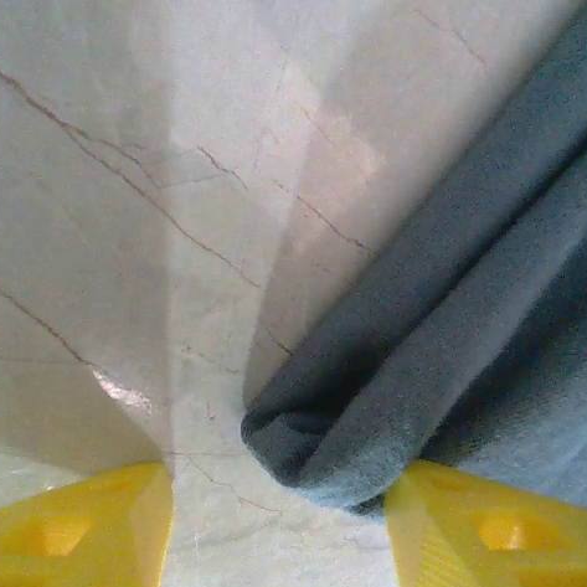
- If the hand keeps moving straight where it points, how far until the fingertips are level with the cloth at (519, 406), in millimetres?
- 7mm.
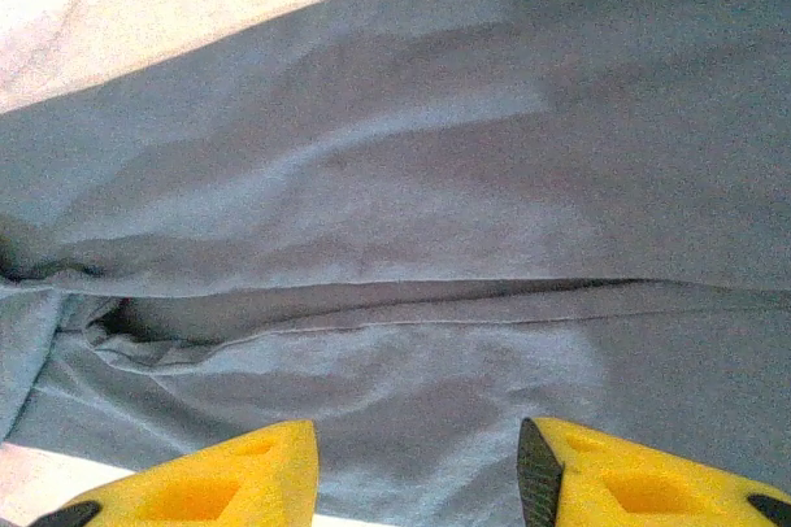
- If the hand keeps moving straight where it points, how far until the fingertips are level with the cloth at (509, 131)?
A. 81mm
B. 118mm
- B. 118mm
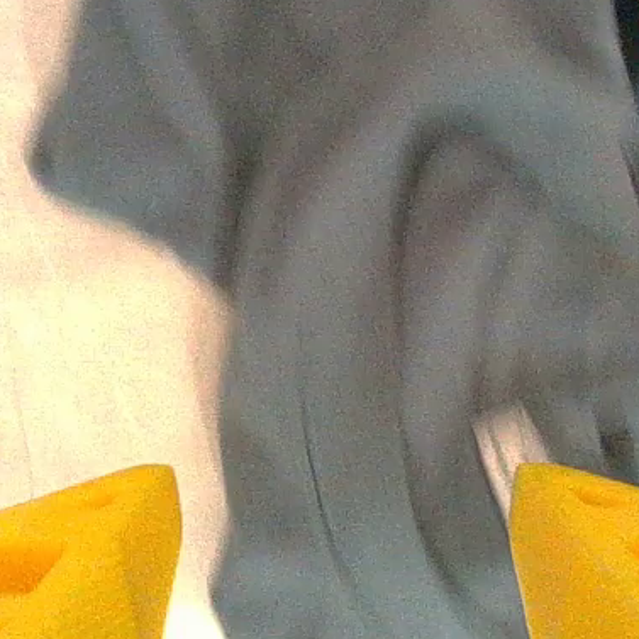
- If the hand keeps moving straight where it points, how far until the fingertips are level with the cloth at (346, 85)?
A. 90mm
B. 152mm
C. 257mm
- B. 152mm
